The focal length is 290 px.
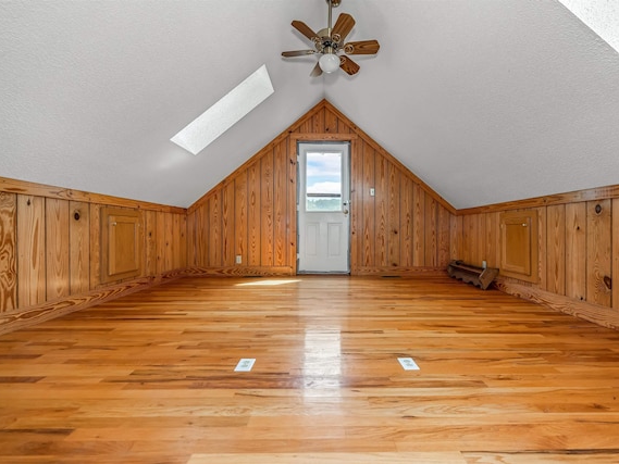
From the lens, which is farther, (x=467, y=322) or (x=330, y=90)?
(x=330, y=90)

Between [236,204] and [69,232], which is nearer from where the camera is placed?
[69,232]

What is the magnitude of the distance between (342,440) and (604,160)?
7.05 ft

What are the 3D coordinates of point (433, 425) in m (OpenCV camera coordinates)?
(0.41, 0.63, 0.93)

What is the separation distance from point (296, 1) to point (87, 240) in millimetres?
2520

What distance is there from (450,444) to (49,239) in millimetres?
2645

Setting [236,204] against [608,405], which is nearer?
[608,405]

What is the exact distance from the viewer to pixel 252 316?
2.14 metres

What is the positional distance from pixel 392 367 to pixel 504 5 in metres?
1.92

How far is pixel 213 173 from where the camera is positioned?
3713 mm

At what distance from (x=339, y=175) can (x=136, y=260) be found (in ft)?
8.87

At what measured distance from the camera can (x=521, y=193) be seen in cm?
259

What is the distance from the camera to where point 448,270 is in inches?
150

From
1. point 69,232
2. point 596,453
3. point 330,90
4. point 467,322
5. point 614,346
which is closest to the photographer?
point 596,453

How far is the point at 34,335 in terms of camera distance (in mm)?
1809

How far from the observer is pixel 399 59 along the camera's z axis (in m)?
2.35

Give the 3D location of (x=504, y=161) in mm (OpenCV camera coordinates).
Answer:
(1667, -603, 2385)

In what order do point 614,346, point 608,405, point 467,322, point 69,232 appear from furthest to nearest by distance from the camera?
point 69,232 → point 467,322 → point 614,346 → point 608,405

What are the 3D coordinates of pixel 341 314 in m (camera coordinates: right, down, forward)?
(0.24, 0.62, 2.16)

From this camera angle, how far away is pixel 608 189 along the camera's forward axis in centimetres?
180

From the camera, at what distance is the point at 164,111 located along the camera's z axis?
222 centimetres

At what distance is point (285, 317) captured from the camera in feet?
6.89

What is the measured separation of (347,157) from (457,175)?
1525 millimetres
